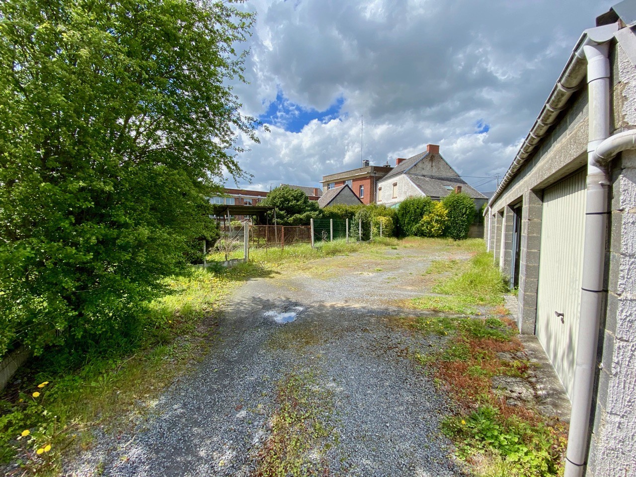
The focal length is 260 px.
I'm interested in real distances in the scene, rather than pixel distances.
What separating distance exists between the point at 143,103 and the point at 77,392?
331 cm

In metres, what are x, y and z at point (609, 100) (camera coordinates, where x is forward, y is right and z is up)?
(1.52, 1.70, 0.80)

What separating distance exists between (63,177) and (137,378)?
239 cm

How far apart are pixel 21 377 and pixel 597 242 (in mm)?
5355

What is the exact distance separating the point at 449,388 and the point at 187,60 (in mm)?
5399

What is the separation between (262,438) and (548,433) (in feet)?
7.58

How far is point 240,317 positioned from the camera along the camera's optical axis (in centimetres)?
503

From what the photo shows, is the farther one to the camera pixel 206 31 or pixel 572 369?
pixel 206 31

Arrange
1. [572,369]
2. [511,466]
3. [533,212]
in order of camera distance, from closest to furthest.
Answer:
[511,466], [572,369], [533,212]

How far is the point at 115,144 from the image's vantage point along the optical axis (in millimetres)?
3066

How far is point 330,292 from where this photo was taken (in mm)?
6637

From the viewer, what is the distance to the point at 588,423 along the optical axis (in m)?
1.62

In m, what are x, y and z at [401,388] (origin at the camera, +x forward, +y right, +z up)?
(2.78, 0.89, -1.60)

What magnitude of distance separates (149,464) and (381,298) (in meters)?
4.92

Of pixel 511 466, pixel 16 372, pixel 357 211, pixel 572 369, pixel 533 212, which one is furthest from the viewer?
pixel 357 211

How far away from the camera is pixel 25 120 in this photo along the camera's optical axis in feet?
7.68

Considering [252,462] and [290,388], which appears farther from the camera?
[290,388]

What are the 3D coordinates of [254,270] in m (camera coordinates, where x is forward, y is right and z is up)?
(9.38, -2.29, -1.15)

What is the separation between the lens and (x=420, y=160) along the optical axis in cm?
2550

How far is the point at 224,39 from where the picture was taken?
4.32m

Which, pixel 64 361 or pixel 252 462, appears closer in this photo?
pixel 252 462

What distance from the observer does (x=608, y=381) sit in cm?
148

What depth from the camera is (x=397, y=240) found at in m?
19.2
